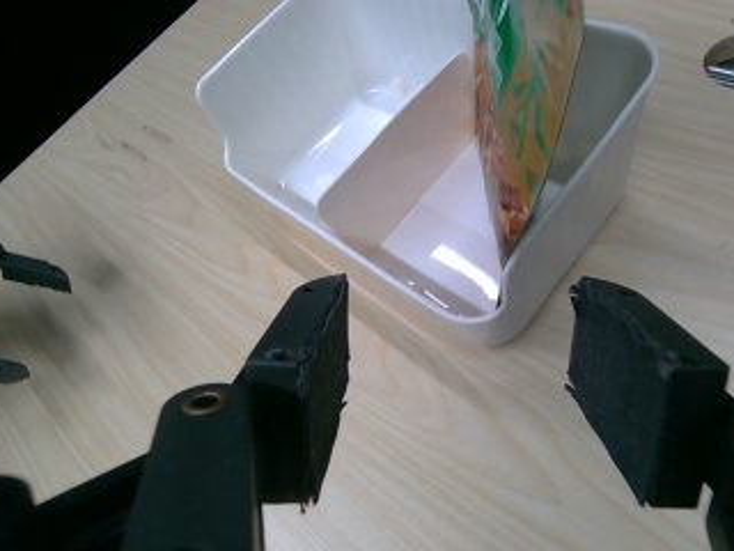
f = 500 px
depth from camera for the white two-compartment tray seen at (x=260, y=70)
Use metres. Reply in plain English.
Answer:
Measured from the camera, the white two-compartment tray seen at (x=260, y=70) is 0.326 m away.
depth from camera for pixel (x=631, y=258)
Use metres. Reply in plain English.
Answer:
Measured from the camera, pixel (x=631, y=258) is 0.250 m away.
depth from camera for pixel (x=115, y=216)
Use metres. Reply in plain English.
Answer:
Measured from the camera, pixel (x=115, y=216) is 0.437 m away.
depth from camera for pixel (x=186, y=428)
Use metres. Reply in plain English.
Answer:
Measured from the camera, pixel (x=186, y=428) is 0.064 m away.
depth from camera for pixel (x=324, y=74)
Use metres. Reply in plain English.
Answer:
Measured from the camera, pixel (x=324, y=74) is 0.358 m away.
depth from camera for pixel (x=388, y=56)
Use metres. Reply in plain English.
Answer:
Measured from the camera, pixel (x=388, y=56) is 0.352 m away.
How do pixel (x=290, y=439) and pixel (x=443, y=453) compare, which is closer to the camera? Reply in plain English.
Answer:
When pixel (x=290, y=439) and pixel (x=443, y=453) are compared by distance to the camera, the closer is pixel (x=290, y=439).
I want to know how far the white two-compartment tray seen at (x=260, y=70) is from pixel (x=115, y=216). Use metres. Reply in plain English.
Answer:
As the crow flies, the white two-compartment tray seen at (x=260, y=70) to pixel (x=115, y=216) is 0.198 m.
